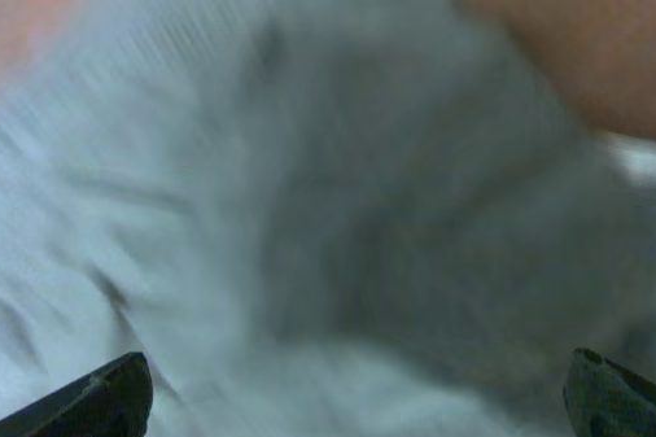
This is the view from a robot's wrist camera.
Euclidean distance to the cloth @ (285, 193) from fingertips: 4.1 inches.
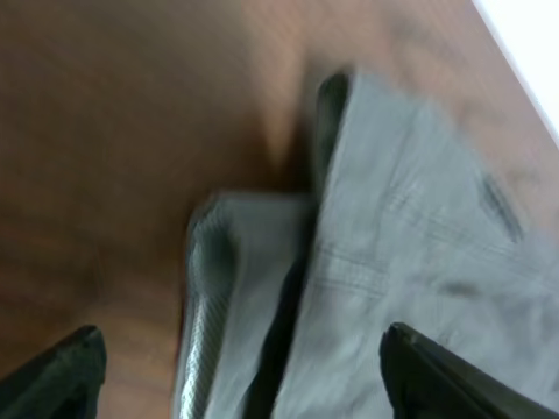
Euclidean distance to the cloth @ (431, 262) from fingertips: 7.0 inches.
